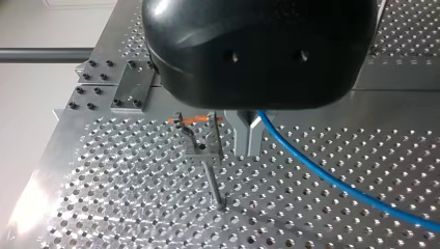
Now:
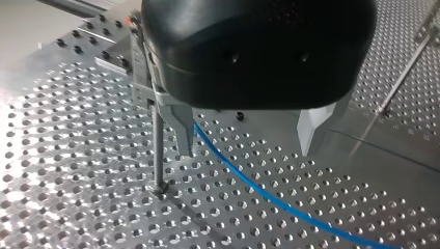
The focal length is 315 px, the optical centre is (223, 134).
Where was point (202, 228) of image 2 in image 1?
[268, 222]
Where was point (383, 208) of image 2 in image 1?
[398, 145]
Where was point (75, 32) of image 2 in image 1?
[79, 90]
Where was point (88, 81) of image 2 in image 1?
[117, 133]
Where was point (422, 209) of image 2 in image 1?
[429, 132]
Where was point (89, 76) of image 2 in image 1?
[115, 127]
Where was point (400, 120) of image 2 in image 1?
[386, 55]
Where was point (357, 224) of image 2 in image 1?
[382, 168]
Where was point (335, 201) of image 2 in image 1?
[359, 156]
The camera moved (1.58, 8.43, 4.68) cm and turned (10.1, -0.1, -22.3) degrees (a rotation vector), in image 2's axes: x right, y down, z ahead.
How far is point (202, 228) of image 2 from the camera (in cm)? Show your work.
In image 1: (268, 222)
Lens distortion: small
Without the rotation = (268, 222) rotated by (-10.1, 0.1, 22.3) degrees = (221, 296)
Parallax in y = 296 - 228 = 68 px
Pixels from centre = 296 - 134 = 162 px
Depth = (focal length * move down - pixels from centre * move ahead) / parallax = (315 * 8.43 - 162 * 4.68) / 68 = (2655.45 - 758.16) / 68 = 1897.29 / 68 = 27.9 cm
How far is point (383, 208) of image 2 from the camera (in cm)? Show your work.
In image 1: (398, 145)
Lens distortion: small
Without the rotation = (398, 145) rotated by (-10.1, 0.1, 22.3) degrees = (377, 270)
Parallax in y = 270 - 208 = 62 px
Pixels from centre = 270 - 134 = 136 px
Depth = (focal length * move down - pixels from centre * move ahead) / parallax = (315 * 8.43 - 136 * 4.68) / 62 = (2655.45 - 636.48) / 62 = 2018.97 / 62 = 32.6 cm
